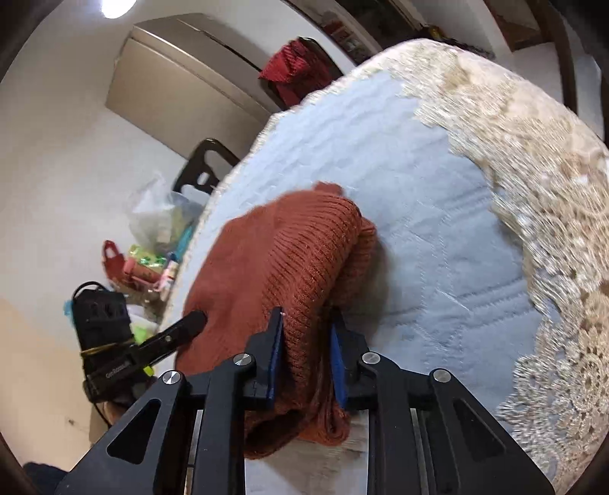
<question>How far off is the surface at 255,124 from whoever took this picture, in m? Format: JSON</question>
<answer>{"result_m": 1.047}</answer>
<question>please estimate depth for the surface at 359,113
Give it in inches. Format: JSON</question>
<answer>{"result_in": 9.9}</answer>
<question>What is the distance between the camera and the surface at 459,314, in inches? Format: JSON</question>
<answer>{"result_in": 3.5}</answer>
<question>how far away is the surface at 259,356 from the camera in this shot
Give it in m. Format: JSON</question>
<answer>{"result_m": 0.082}</answer>
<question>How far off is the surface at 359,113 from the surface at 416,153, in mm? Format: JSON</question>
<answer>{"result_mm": 144}</answer>
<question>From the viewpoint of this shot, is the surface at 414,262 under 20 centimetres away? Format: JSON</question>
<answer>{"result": true}</answer>
